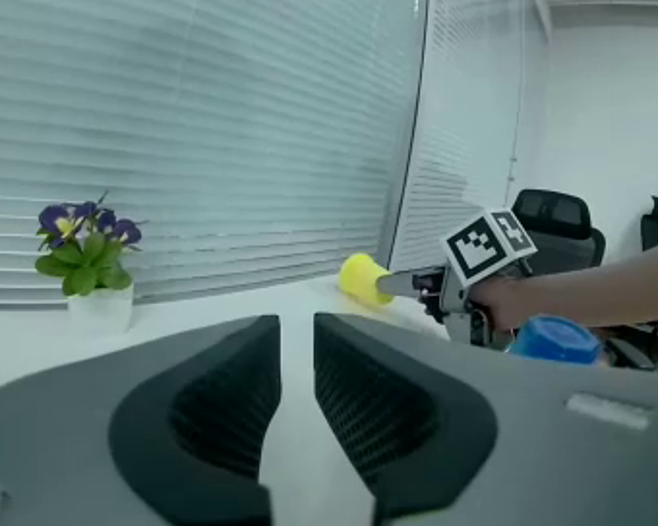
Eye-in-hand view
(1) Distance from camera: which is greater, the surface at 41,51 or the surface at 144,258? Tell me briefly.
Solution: The surface at 144,258 is more distant.
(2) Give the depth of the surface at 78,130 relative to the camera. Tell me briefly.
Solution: Roughly 9.3 inches from the viewpoint.
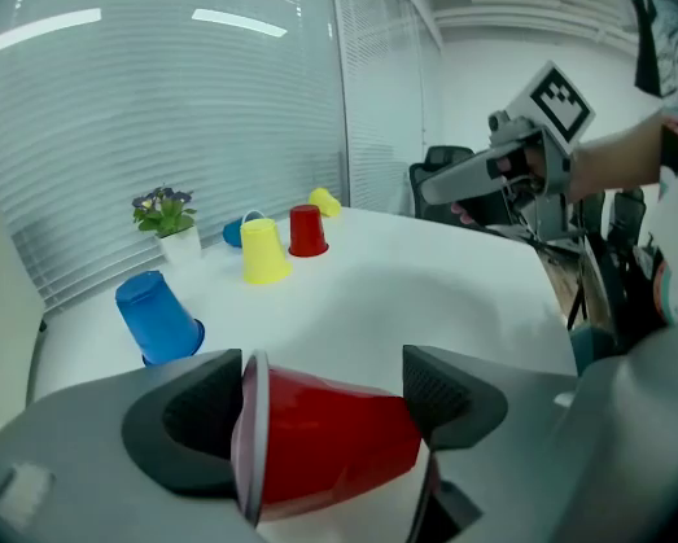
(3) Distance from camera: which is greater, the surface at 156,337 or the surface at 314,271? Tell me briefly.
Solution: The surface at 314,271 is more distant.
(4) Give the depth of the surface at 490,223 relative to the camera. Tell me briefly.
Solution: Roughly 7.2 inches from the viewpoint.
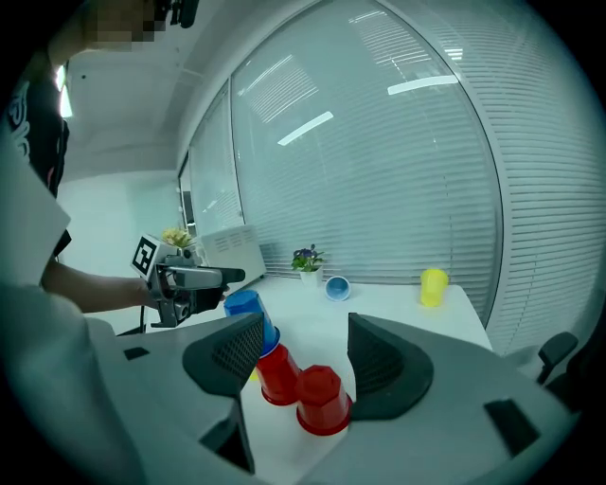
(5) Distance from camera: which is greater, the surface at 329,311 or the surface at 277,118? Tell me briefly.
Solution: The surface at 277,118 is more distant.
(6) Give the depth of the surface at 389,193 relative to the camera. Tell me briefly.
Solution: Roughly 14.8 inches from the viewpoint.
